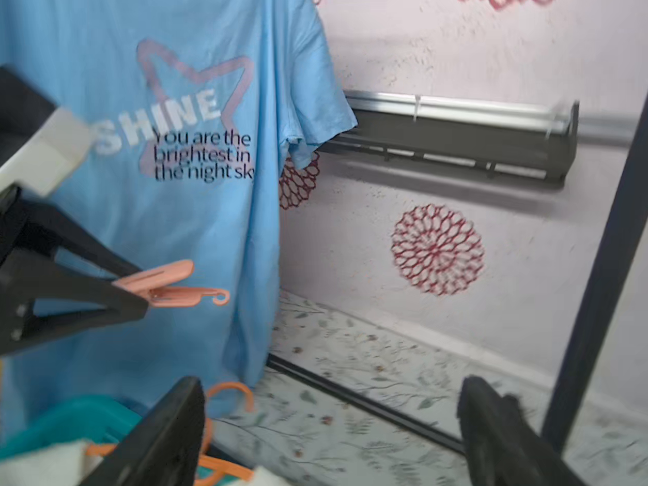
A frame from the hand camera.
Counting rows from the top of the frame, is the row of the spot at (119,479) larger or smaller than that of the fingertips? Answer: larger
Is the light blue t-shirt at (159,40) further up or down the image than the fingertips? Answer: up
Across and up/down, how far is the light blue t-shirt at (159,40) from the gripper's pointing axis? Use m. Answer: left 0.192 metres / up 0.065 metres
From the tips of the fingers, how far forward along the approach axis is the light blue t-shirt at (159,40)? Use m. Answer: 0.345 metres
